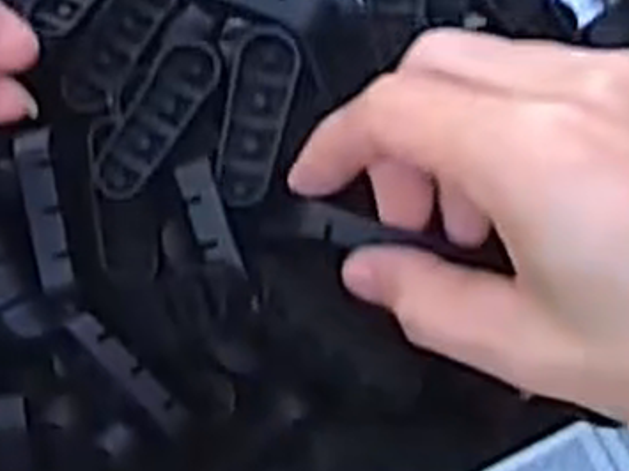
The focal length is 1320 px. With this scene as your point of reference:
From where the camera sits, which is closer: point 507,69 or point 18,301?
point 507,69

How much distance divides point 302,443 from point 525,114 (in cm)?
11.0

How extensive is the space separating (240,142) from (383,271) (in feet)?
0.183

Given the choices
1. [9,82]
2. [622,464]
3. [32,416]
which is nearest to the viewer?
[9,82]

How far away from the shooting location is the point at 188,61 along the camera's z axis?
36.7cm

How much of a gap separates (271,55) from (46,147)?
67mm

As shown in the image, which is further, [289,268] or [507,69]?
[289,268]

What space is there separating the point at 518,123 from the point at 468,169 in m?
0.015

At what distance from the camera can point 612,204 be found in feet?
0.965

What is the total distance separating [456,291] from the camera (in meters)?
0.329

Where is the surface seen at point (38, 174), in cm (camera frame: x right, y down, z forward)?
(-7.5, -1.7, 35.4)

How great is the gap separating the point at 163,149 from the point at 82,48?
1.56 inches

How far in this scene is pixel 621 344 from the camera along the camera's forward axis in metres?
0.301

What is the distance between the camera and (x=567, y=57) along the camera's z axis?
31.2 cm

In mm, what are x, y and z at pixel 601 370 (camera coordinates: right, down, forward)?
(62, 30, 306)

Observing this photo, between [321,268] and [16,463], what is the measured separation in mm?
99

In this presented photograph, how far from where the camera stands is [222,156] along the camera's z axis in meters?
0.362

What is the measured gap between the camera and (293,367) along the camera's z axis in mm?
366

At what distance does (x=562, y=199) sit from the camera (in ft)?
0.976

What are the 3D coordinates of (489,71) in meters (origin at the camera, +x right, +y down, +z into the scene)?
(0.039, -0.037, 0.317)

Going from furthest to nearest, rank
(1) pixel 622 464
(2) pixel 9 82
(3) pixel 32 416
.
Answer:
(1) pixel 622 464 → (3) pixel 32 416 → (2) pixel 9 82

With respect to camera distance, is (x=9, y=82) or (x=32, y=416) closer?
(x=9, y=82)

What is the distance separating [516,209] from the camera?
30.2 centimetres
